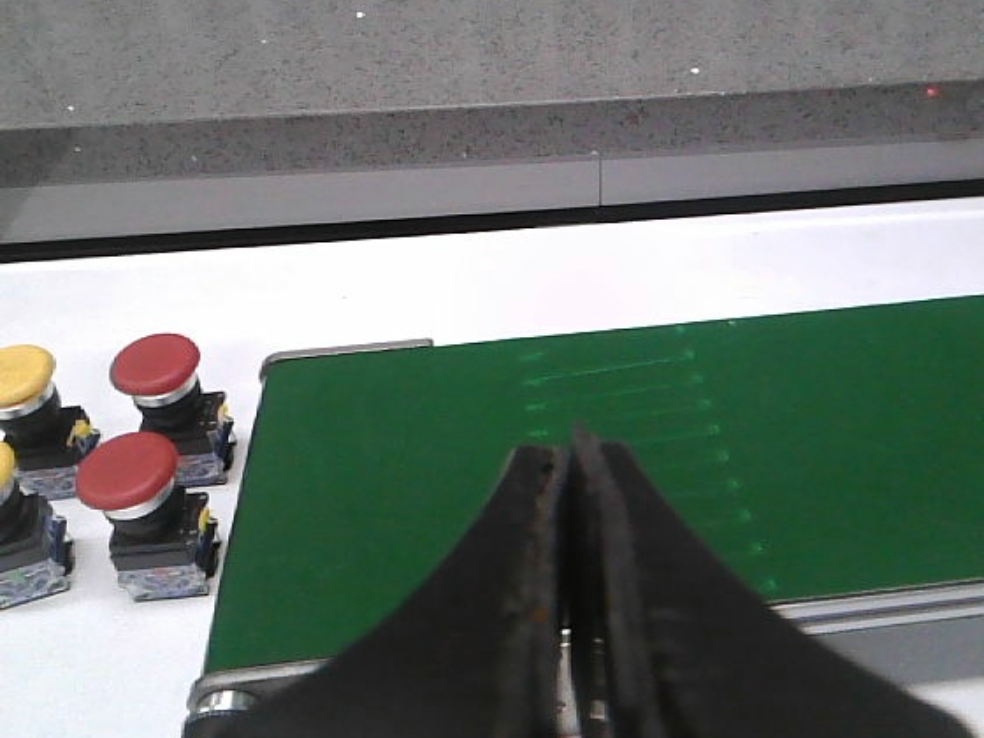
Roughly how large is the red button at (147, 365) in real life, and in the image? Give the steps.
Real span ≈ 3.7 cm
Edge pixels: (111, 365), (195, 365)
Apparent span = 195 − 111 = 84 px
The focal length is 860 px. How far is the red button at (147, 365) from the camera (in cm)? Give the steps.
Distance from the camera = focal length × real span ÷ apparent span = 860 × 3.7 ÷ 84 = 37.9 cm
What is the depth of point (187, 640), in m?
0.37
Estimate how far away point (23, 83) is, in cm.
55.9
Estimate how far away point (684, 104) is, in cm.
54.1
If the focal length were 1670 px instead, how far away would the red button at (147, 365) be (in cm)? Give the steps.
Distance from the camera = focal length × real span ÷ apparent span = 1670 × 3.7 ÷ 84 = 73.6 cm
